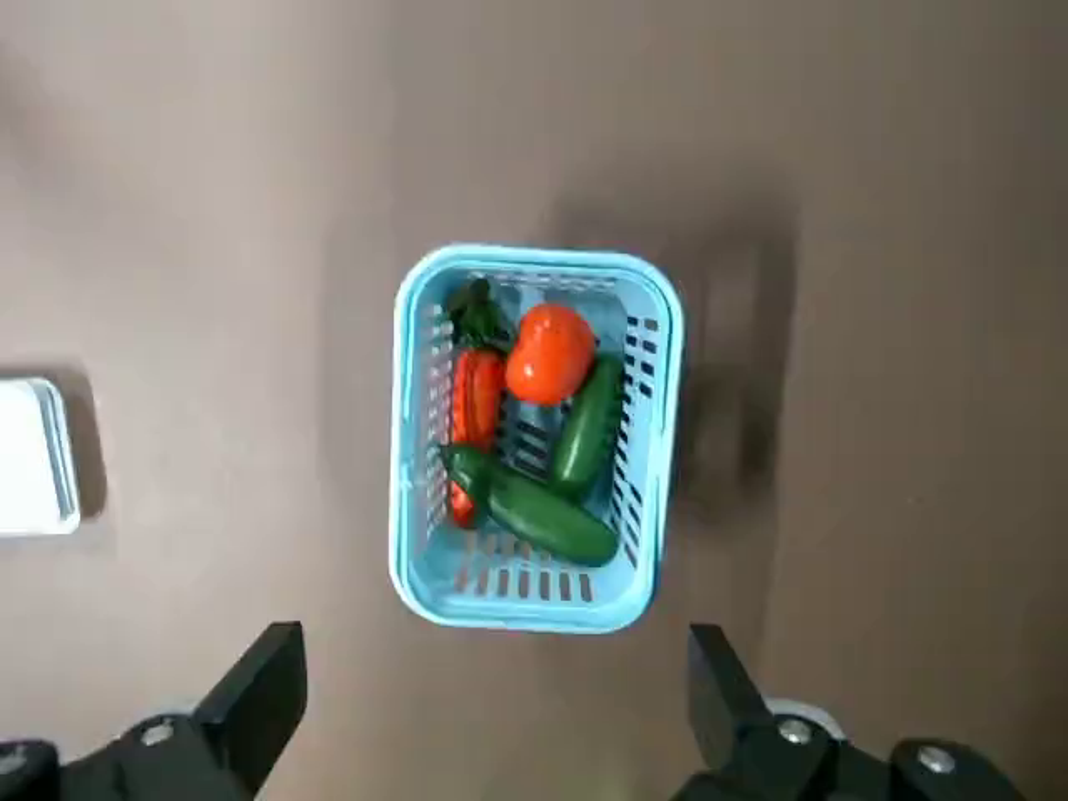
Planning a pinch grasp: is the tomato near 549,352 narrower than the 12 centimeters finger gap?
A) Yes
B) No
A)
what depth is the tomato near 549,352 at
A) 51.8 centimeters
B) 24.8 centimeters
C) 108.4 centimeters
A)
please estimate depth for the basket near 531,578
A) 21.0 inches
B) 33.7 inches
A)
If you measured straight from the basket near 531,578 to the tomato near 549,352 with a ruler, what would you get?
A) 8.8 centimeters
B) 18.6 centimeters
B)
